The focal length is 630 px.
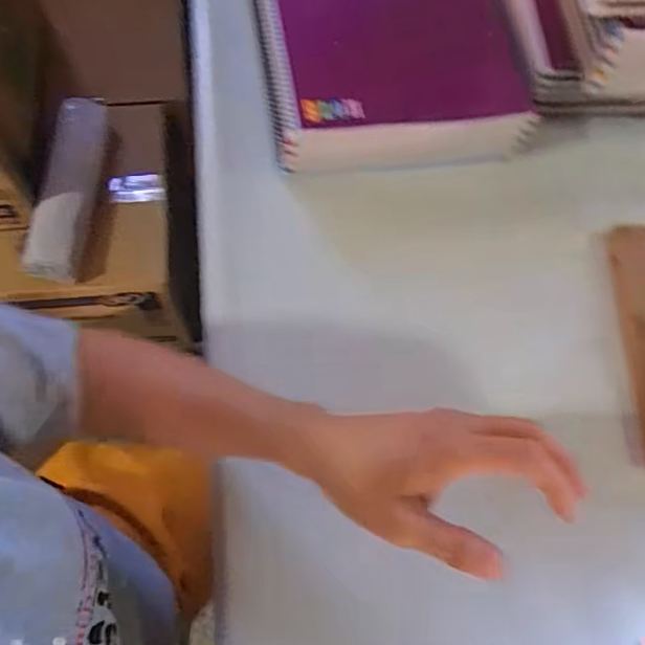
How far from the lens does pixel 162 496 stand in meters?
0.595

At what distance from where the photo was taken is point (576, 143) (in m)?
0.573

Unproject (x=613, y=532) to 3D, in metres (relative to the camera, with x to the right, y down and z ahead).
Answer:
(0.214, 0.155, 0.464)

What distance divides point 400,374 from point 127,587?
25.3 cm

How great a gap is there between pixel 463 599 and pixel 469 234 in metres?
0.289

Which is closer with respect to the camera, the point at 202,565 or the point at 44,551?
the point at 44,551

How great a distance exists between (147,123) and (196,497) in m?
0.672

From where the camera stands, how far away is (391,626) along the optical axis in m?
0.492

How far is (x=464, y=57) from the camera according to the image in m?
0.671

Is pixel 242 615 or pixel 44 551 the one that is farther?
pixel 242 615

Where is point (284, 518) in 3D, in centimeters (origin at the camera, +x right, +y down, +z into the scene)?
(-3.3, 16.9, 54.4)

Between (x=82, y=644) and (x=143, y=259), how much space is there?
71.1 centimetres

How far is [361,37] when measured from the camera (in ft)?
2.149

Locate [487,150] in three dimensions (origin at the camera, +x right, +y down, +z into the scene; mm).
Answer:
(144, -150, 550)

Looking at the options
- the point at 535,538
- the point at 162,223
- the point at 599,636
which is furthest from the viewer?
the point at 162,223

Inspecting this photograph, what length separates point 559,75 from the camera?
0.546m

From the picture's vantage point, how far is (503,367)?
19.06 inches

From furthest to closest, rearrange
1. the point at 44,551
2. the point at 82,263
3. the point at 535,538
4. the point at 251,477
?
1. the point at 82,263
2. the point at 251,477
3. the point at 535,538
4. the point at 44,551

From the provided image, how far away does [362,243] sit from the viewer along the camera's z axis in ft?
1.733

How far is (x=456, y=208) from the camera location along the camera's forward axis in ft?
1.748

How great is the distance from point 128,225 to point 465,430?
78.1 centimetres

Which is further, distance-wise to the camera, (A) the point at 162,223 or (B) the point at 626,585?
(A) the point at 162,223

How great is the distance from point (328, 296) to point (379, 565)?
8.85 inches
